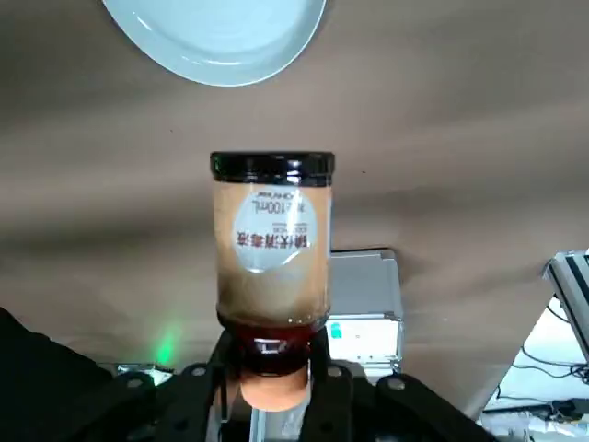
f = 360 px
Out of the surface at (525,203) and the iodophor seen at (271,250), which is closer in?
The iodophor seen at (271,250) is nearer.
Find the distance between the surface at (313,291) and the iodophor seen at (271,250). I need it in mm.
21 mm or so.
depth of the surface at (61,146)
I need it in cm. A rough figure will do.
Its depth is about 44 cm.
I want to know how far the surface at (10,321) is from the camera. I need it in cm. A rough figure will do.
Its depth is about 86 cm.
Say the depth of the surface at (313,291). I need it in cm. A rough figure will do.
12 cm from the camera.
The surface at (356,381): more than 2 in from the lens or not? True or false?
True
